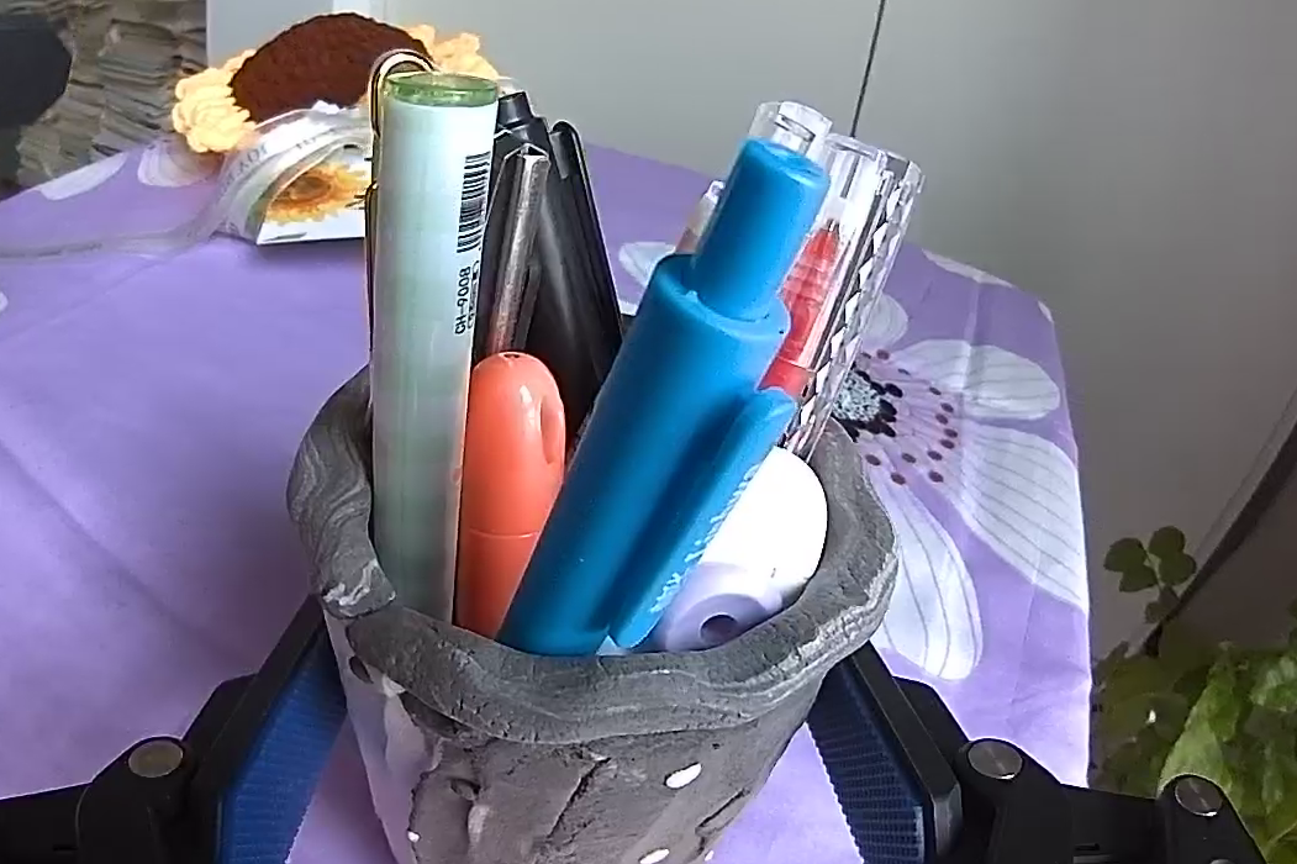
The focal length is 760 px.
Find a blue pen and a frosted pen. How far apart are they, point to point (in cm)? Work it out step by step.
Blue pen: at (685, 423), depth ~ 5.8 cm
Frosted pen: at (432, 151), depth ~ 6.4 cm
Offset in the image plane ~ 3.2 cm
Depth offset = 6.4 - 5.8 = 0.6 cm
Straight-line distance = sqrt(offset in the image plane**2 + depth offset**2) = sqrt(3.2**2 + 0.6**2) = 3.3 cm
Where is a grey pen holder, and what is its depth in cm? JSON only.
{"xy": [548, 802], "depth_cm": 7.6}
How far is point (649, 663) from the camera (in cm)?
7.0
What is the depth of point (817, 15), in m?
0.58
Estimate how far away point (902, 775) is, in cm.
7.2
